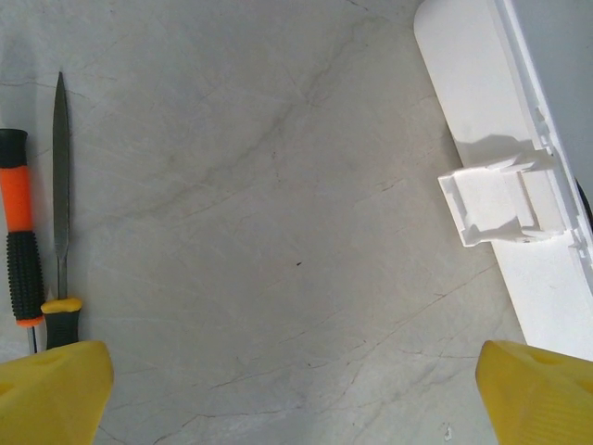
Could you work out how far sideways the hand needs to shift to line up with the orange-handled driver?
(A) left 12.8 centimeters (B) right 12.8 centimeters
A

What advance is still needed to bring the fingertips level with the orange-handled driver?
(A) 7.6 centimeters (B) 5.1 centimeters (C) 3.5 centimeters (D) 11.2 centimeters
A

